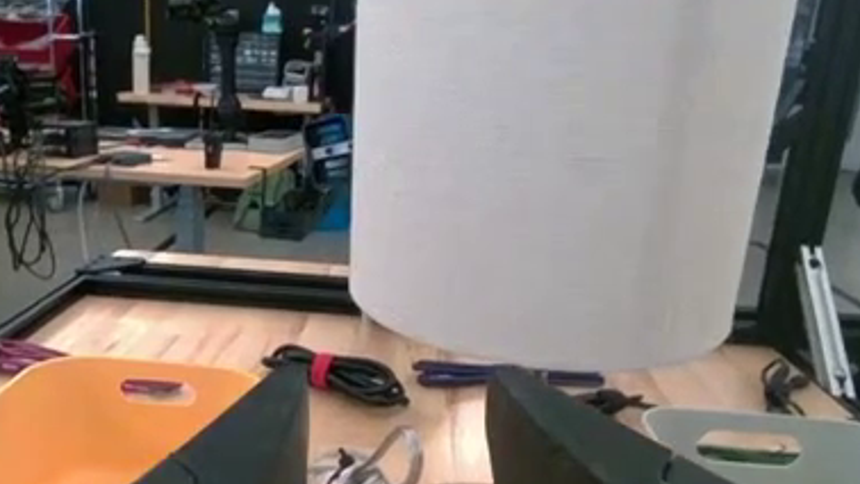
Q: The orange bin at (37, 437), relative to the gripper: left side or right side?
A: left
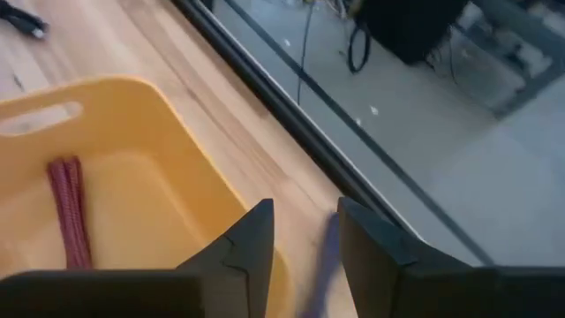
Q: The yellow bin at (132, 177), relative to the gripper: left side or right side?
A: left
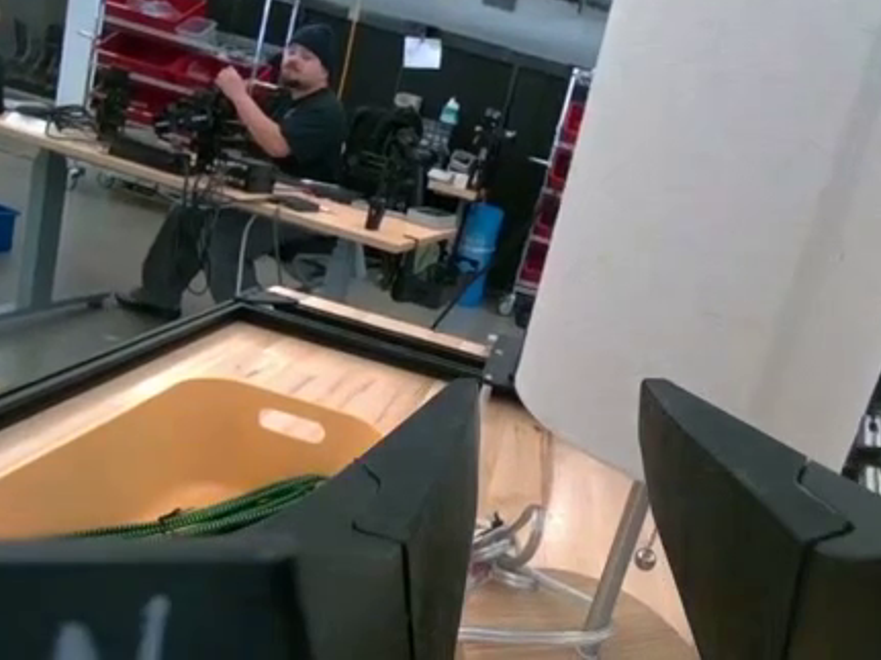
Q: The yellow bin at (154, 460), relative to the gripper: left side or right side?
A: left
